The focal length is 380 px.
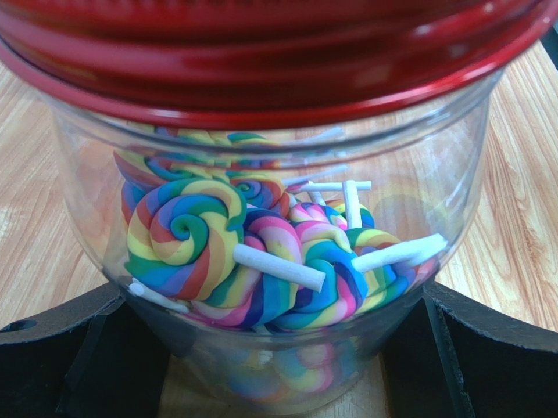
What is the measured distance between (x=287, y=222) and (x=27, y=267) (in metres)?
0.130

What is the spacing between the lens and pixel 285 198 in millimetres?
76

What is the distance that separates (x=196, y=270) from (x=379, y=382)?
0.090m

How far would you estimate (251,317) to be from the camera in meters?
0.072

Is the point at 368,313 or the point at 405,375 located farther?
the point at 405,375

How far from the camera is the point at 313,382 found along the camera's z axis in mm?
101

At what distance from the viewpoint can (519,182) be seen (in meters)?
0.186

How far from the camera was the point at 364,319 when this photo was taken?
7.9cm

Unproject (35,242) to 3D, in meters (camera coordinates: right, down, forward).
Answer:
(-0.103, 0.014, 0.158)

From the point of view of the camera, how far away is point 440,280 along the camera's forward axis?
0.501ft

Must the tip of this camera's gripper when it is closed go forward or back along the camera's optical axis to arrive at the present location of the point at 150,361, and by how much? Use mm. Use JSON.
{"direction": "back", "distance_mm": 41}

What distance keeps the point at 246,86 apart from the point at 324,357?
63 mm

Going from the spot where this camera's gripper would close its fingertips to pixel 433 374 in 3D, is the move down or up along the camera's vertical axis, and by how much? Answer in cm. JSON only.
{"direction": "down", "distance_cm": 1.8}

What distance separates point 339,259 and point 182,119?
0.130 feet

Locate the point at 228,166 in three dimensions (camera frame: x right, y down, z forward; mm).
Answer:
(-10, -8, 74)

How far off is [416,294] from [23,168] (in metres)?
0.185

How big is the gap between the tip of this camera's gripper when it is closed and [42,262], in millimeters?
96

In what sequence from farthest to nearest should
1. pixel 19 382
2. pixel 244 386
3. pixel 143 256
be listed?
1. pixel 244 386
2. pixel 143 256
3. pixel 19 382

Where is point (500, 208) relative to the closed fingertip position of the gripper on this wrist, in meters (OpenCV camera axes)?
(0.104, -0.021, 0.027)

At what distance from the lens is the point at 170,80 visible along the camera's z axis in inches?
2.54

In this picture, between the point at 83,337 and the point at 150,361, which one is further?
the point at 150,361

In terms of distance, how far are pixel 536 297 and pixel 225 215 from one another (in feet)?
0.463

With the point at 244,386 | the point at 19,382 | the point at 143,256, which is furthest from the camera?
the point at 244,386

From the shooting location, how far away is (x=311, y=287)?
0.236ft

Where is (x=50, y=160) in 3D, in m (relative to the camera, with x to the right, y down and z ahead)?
(-0.113, -0.024, 0.185)

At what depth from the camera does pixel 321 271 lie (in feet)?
0.238
